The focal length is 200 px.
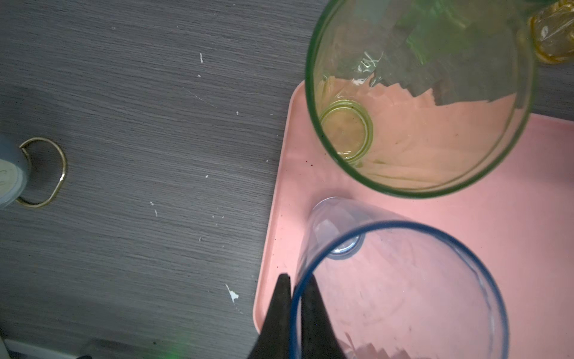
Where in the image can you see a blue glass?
(398, 292)

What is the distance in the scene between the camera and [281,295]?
7.8cm

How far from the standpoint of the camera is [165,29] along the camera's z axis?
21.6cm

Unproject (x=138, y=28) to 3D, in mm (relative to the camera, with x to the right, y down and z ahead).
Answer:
(-169, -146, 217)

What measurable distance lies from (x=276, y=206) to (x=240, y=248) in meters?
0.061

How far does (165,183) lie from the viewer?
223 millimetres

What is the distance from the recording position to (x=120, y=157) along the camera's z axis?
8.78 inches

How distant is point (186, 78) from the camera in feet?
0.714

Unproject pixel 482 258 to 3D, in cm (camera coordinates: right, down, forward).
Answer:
(20.2, 8.6, 21.4)

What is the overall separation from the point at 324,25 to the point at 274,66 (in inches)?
6.22

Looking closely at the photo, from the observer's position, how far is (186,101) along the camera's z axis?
219mm

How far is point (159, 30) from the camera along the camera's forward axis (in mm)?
217

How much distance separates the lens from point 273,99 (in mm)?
216

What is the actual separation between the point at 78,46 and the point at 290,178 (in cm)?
27.0

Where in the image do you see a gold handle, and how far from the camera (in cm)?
[64, 167], 22.4 cm

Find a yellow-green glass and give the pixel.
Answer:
[419,93]

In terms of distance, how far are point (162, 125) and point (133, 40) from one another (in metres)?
0.091
